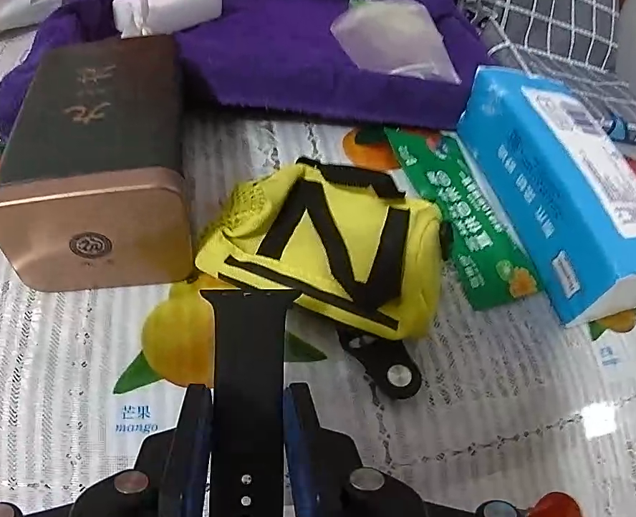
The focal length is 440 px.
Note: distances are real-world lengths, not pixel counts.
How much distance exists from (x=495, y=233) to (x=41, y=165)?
0.230 meters

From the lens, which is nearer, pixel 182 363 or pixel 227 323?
pixel 227 323

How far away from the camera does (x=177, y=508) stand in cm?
6.9

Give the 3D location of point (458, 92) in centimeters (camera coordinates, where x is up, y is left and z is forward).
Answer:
(11.3, -9.9, 27.6)

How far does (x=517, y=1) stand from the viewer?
368 millimetres

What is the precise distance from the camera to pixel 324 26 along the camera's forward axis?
353mm

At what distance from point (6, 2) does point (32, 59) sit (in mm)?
135

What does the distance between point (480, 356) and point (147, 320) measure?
0.156 metres

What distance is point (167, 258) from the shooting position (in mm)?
177

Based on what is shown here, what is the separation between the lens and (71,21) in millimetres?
256

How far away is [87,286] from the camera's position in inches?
7.05

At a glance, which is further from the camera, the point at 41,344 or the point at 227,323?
the point at 41,344

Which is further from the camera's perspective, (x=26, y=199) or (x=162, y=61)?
(x=162, y=61)

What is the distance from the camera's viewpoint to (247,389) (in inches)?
4.83

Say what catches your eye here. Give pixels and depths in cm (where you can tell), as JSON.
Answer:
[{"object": "green packet", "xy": [468, 218], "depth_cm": 24.6}, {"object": "purple towel", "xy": [289, 54]}, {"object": "black watch strap", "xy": [250, 361], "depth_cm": 12.8}, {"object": "gold-ended dark box", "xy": [96, 168], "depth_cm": 14.3}, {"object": "blue tissue pack", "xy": [569, 190], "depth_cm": 20.1}]

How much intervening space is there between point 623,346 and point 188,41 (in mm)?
371

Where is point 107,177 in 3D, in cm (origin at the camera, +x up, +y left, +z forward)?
(3.0, 7.3, 14.2)

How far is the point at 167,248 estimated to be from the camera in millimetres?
173
